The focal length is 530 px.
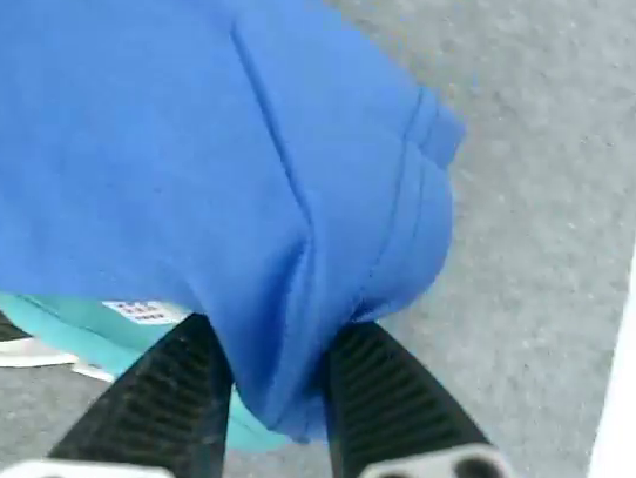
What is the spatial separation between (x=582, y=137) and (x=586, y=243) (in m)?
0.072

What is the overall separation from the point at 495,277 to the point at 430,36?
0.506 feet

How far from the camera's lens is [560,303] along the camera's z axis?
367mm

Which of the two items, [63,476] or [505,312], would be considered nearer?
[63,476]

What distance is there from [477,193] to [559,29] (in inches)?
4.67

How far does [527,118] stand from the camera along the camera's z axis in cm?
33.9

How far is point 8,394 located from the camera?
0.247 metres

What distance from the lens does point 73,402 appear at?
257 mm

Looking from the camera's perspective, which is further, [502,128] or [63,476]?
[502,128]

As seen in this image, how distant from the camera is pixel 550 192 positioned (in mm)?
353

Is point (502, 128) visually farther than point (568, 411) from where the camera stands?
No

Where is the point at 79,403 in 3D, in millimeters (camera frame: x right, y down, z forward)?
(-115, 79, 258)

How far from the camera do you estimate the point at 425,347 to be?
1.083 ft

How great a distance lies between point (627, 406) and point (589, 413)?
0.027 meters

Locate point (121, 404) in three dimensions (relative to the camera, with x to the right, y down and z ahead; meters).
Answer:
(-0.033, 0.028, 0.090)

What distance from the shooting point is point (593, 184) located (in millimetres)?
366

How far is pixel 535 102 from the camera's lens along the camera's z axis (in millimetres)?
340

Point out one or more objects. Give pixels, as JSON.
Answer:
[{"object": "blue shirt", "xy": [171, 156]}, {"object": "teal shirt", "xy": [88, 329]}]
